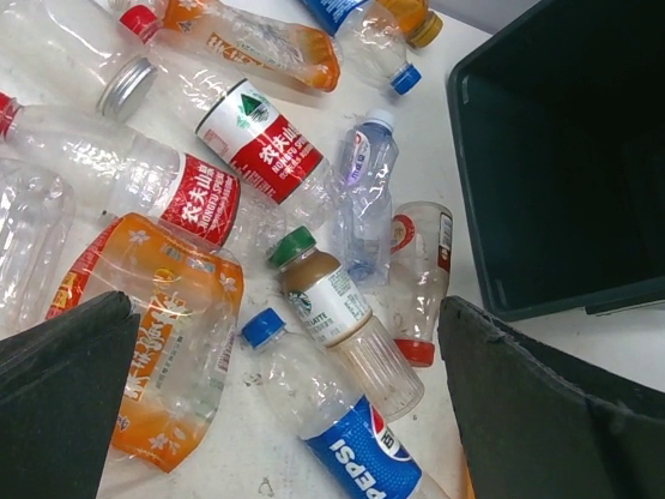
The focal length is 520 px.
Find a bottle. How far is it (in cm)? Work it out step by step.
Location: (320, 406)
Edges: (317, 456), (375, 409)
Span in the image = sqrt((375 - 317)^2 + (456 - 409)^2) = 75 px
Physical span: about 5.5 cm
Distance = focal length * physical span / span in the image = 520 * 5.5 / 75 = 38.1 cm
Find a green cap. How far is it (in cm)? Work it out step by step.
Location: (298, 241)
Edges: (268, 260), (311, 234)
Span in the image = sqrt((311 - 268)^2 + (260 - 234)^2) = 50 px
Physical span: about 4.1 cm
Distance = focal length * physical span / span in the image = 520 * 4.1 / 50 = 42.6 cm
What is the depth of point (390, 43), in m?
0.55
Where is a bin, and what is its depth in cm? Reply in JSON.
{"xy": [602, 95], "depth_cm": 64.5}
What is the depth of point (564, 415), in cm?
7.6
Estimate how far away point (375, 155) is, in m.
0.49
